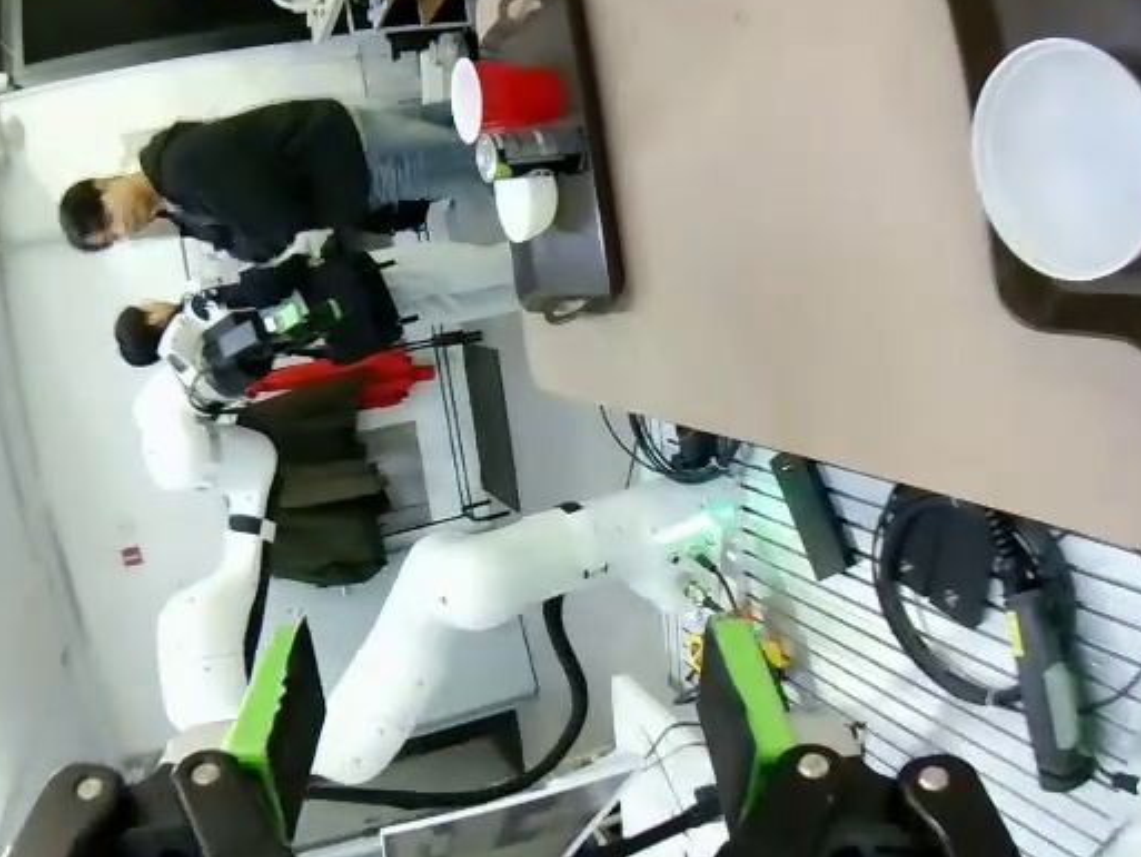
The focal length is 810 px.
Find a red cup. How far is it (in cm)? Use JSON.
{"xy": [499, 99], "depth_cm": 82.5}
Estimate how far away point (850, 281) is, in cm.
52.7
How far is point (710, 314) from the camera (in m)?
0.708
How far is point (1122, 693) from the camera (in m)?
0.466
